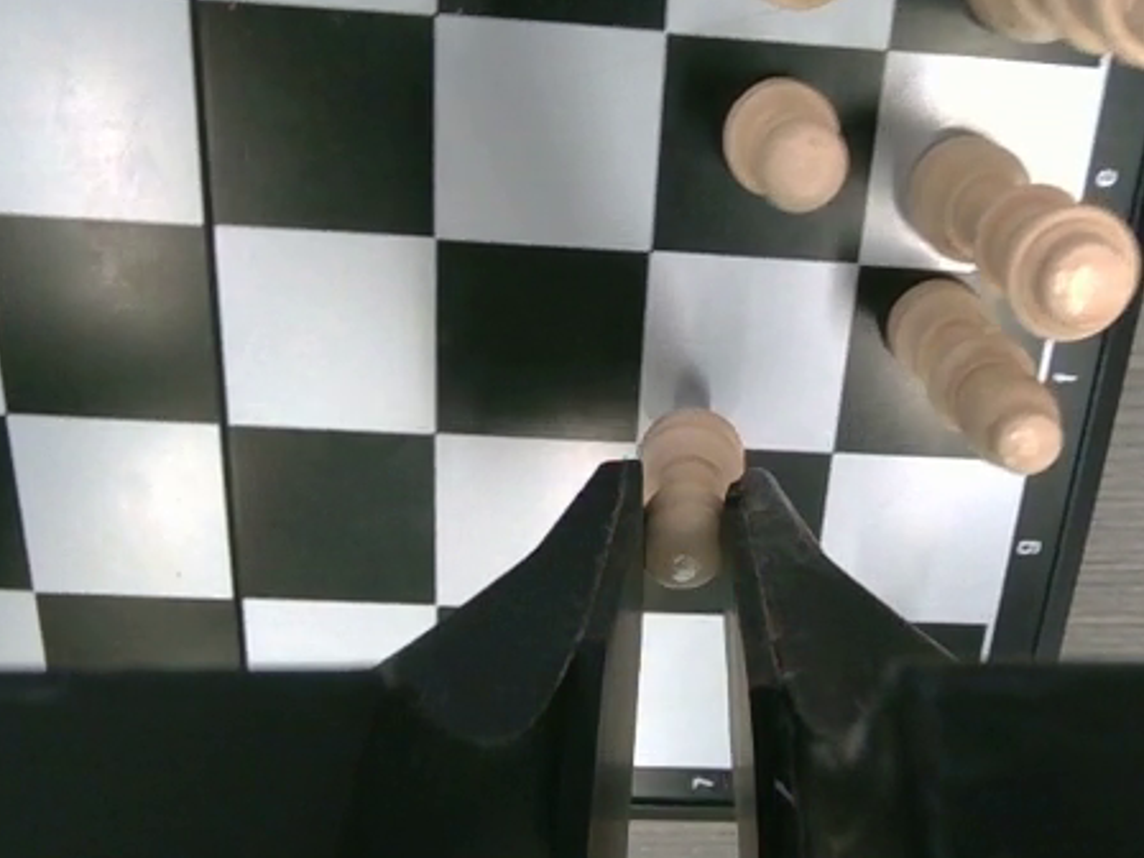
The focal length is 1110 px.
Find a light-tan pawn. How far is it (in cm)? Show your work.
Location: (951, 346)
Opposite edges: (939, 413), (1015, 345)
Size in the image = √((1015 - 939)² + (413 - 345)²) = 102 px
True size ≈ 1.3 cm
Distance = focal length · true size / size in the image = 1110 · 1.3 / 102 = 14.1 cm
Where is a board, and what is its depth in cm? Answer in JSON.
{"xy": [200, 57], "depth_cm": 15.1}
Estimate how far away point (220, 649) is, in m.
0.18
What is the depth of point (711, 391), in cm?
17.4
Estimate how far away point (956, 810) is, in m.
0.03
